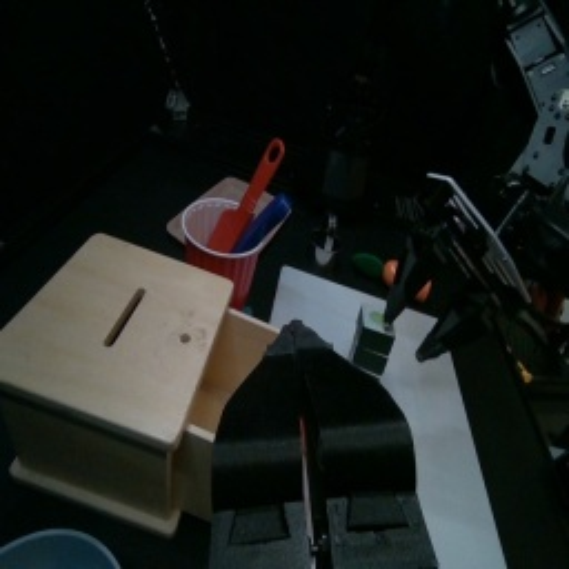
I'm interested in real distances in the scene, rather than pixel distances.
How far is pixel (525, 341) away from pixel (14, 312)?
about 999 millimetres
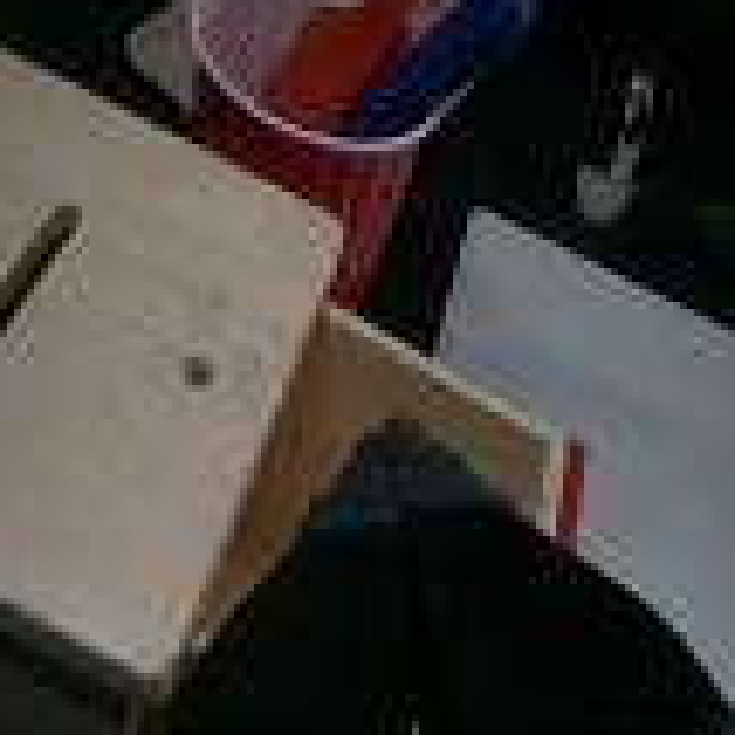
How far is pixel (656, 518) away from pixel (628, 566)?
about 26 millimetres
